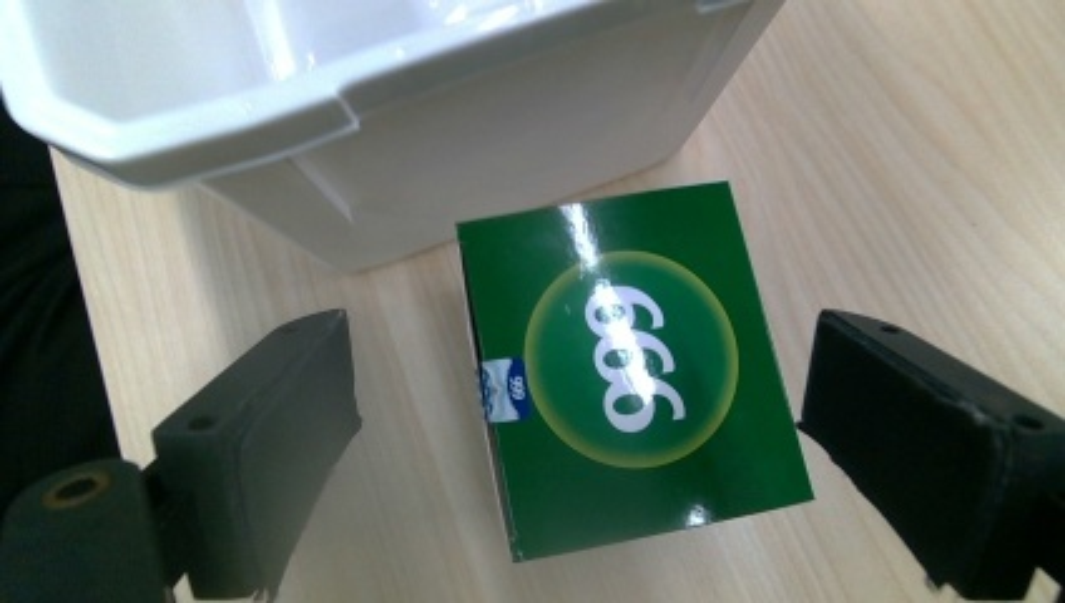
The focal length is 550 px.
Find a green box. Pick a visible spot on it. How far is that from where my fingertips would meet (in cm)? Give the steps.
Where the fingertips would meet: pixel (574, 332), depth ≈ 11.2 cm
Green box: pixel (644, 443), depth ≈ 13.3 cm
Forward = object depth - fingertip depth = 13.3 - 11.2 = 2.1 cm
Right of the fingertips ≈ 1.9 cm
Down from the fingertips ≈ 2.8 cm
Straight-line distance = √(forward² + right² + down²) = √(2.1² + 1.9² + 2.8²) = 4.0 cm
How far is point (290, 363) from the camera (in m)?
0.071
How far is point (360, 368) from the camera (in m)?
0.210
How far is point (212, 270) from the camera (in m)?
0.219
